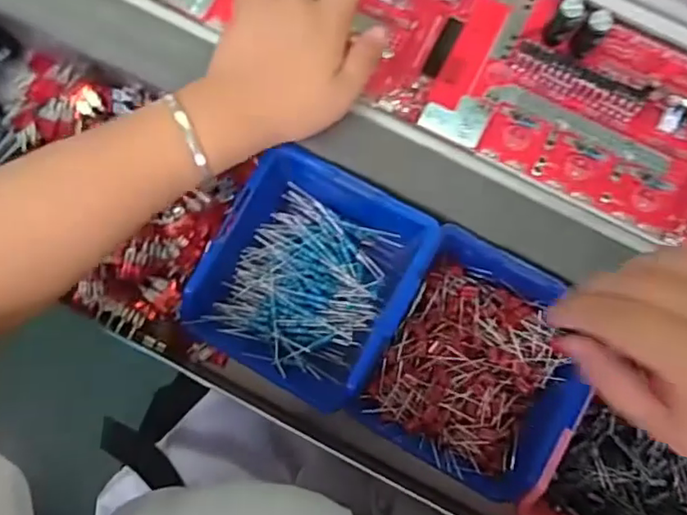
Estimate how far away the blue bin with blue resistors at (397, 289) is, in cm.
36.9
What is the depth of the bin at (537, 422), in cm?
35.6
